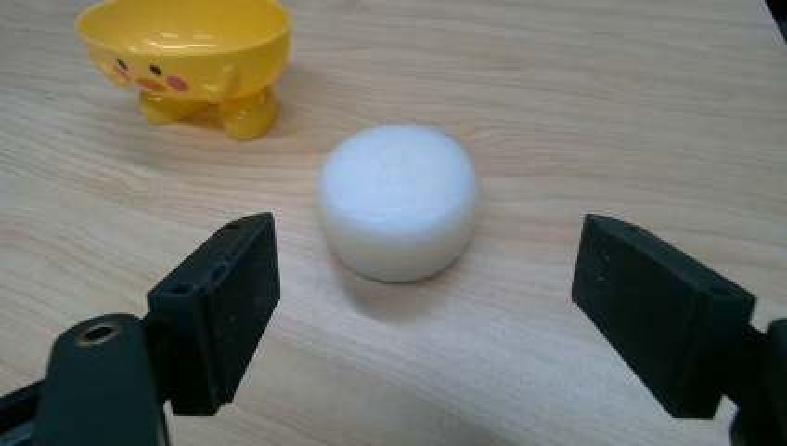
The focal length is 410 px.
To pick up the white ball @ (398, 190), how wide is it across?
Roughly 6.0cm.

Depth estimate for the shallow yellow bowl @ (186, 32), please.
Roughly 24.7cm.

